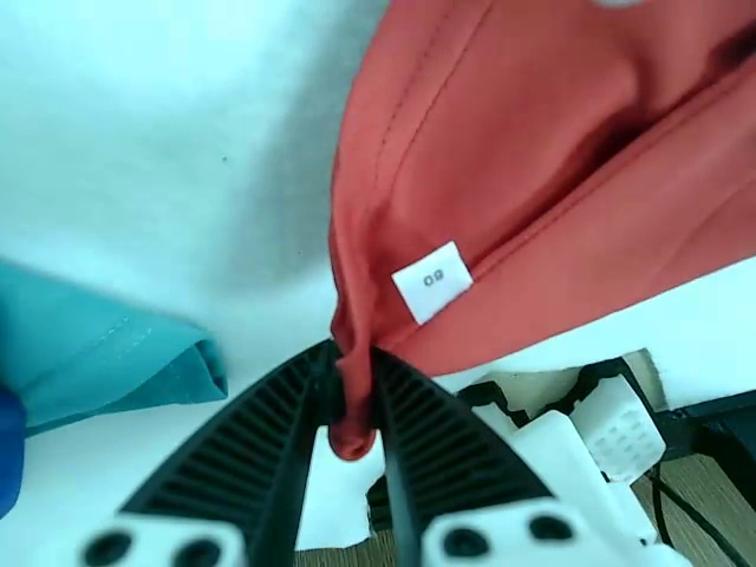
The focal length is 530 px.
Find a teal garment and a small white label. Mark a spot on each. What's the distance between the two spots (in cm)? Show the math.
Teal garment: pixel (99, 356), depth ≈ 14.3 cm
Small white label: pixel (430, 281), depth ≈ 15.2 cm
Difference across the image ≈ 9.1 cm
Depth difference = 15.2 − 14.3 = 0.9 cm
Total distance = √(difference across the image² + depth difference²) = √(9.1² + 0.9²) = 9.1 cm
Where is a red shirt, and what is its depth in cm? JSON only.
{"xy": [519, 152], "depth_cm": 14.0}
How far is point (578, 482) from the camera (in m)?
0.184
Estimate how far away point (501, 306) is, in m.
0.164
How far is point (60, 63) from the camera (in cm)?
11.3
